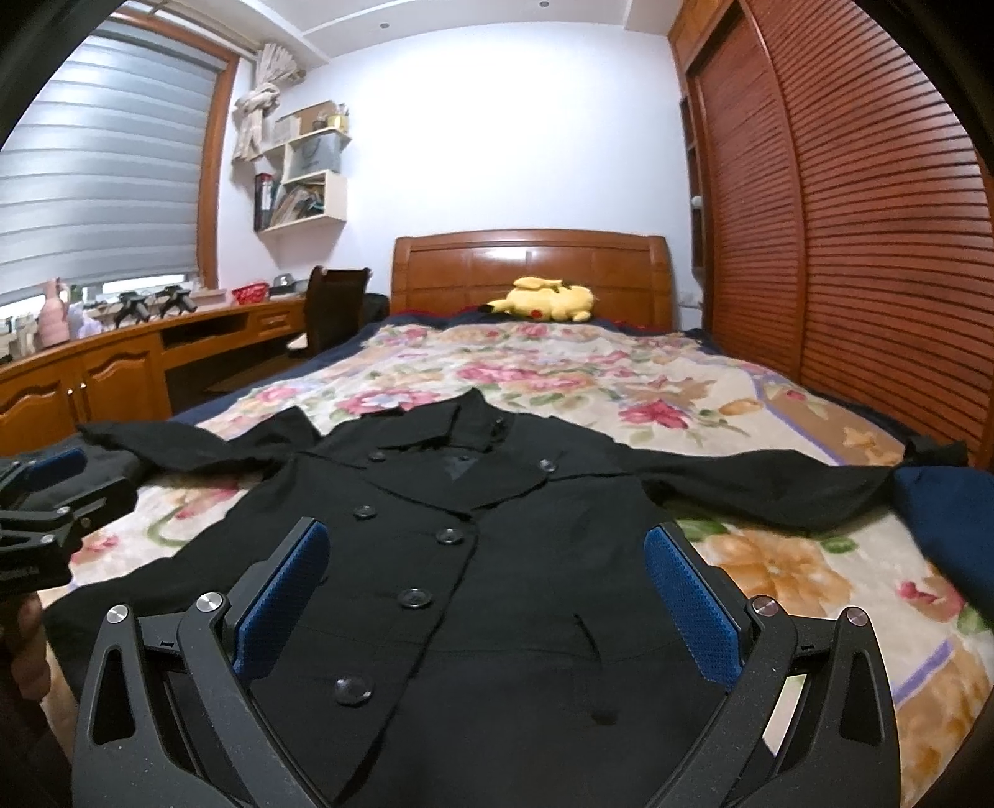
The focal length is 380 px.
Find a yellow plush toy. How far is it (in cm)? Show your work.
Pixel: (536, 298)
Opposite edges: (507, 295), (592, 305)
Size in the image = √((592 - 507)² + (305 - 295)²) = 86 px
Physical size ≈ 38.1 cm
Distance = focal length × physical size / size in the image = 380 × 38.1 / 86 = 168.3 cm
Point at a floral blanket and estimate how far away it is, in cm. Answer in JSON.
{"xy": [647, 391], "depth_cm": 76.6}
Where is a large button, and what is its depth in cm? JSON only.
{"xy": [353, 691], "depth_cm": 15.6}
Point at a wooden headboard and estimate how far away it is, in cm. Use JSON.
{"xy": [446, 273], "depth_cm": 187.3}
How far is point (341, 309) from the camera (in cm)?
146.6
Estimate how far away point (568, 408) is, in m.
0.68
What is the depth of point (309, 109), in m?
1.63
